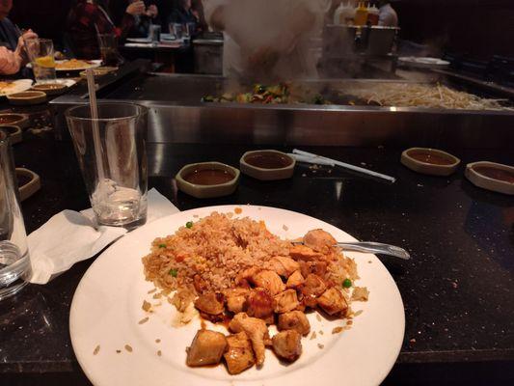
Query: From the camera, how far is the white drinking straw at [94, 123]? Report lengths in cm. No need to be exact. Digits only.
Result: 47
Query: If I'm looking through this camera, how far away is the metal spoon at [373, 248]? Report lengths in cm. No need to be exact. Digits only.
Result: 47
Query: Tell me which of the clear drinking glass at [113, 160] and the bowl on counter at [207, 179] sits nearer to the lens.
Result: clear drinking glass
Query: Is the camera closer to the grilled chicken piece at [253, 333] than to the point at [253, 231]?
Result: yes
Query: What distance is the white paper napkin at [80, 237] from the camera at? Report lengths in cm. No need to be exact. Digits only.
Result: 49
